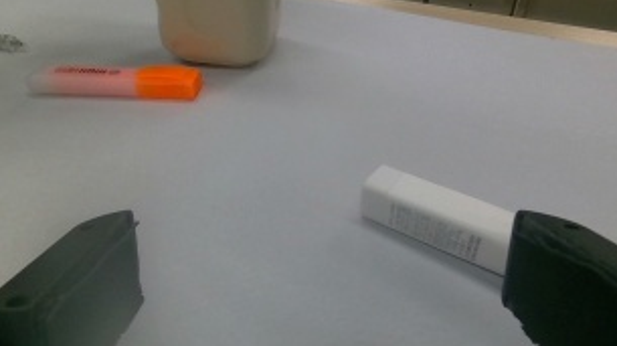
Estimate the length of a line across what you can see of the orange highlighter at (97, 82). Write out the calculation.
Physical span ≈ 12.0 cm
Edge pixels: (29, 82), (201, 82)
Apparent span = 201 − 29 = 172 px
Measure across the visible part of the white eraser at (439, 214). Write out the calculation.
Physical span ≈ 2.4 cm
Edge pixels: (427, 244), (450, 190)
Apparent span = √((450 − 427)² + (244 − 190)²) = 59 px
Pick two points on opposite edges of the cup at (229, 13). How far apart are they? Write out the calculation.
Physical span ≈ 8.6 cm
Edge pixels: (158, 13), (278, 13)
Apparent span = 278 − 158 = 120 px
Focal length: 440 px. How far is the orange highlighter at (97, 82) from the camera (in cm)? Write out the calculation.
Distance = focal length × physical span / apparent span = 440 × 12.0 / 172 = 30.7 cm
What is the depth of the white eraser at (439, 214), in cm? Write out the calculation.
Distance = focal length × physical span / apparent span = 440 × 2.4 / 59 = 17.9 cm
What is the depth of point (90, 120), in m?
0.28
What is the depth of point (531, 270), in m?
0.09
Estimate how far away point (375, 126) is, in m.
0.26
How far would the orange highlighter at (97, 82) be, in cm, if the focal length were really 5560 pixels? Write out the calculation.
Distance = focal length × physical span / apparent span = 5560 × 12.0 / 172 = 387.9 cm
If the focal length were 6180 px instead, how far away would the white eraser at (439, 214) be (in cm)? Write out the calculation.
Distance = focal length × physical span / apparent span = 6180 × 2.4 / 59 = 251.4 cm
